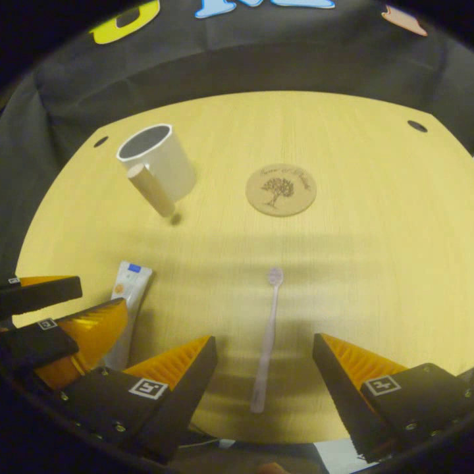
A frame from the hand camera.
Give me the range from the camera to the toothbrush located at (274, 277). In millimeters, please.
213

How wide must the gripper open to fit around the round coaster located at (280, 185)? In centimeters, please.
9.1

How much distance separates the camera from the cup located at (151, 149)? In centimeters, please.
18.3

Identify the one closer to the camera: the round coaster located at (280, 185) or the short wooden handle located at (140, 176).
short wooden handle

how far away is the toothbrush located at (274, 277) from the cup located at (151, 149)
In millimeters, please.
206

